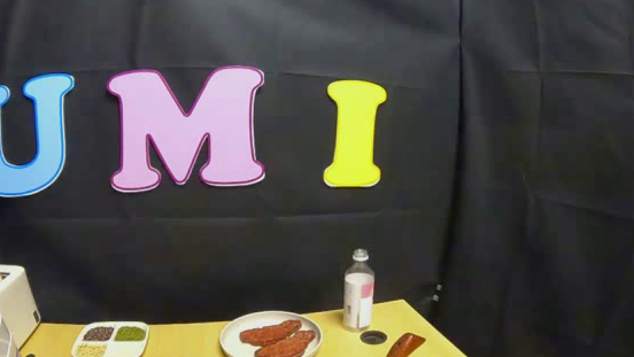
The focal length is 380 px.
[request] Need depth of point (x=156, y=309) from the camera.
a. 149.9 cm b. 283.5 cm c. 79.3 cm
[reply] c
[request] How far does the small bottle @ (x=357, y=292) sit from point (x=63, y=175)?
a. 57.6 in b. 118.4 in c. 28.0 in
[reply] c
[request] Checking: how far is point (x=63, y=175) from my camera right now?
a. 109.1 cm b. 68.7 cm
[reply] b
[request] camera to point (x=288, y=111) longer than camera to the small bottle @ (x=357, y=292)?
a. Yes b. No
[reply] a
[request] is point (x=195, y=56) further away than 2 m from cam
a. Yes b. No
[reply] b
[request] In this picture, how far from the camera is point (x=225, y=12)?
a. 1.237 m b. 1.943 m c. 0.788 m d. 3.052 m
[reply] c
